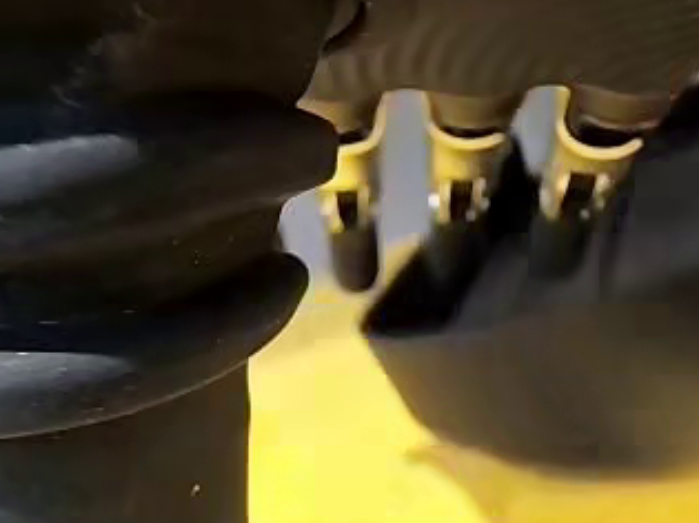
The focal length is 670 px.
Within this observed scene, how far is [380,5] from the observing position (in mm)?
72

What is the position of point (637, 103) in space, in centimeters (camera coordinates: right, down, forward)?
(4.6, -2.5, 11.1)

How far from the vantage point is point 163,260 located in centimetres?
5.9

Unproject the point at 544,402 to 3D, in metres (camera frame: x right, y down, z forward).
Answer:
(0.045, 0.032, 0.150)

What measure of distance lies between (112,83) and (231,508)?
0.152ft

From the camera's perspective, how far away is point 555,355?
145 mm

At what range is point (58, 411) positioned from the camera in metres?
0.055

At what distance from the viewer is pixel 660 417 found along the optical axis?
0.143m

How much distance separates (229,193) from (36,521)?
36mm

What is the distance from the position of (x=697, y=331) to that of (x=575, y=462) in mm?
43

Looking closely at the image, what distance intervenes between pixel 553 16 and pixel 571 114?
0.044 meters

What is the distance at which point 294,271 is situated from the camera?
73 mm

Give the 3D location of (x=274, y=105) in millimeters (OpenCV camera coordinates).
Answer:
(-7, -14, 65)

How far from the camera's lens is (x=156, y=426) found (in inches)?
2.51

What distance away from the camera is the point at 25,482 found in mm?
60

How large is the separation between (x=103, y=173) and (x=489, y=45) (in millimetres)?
58

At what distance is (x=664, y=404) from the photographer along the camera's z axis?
142 millimetres
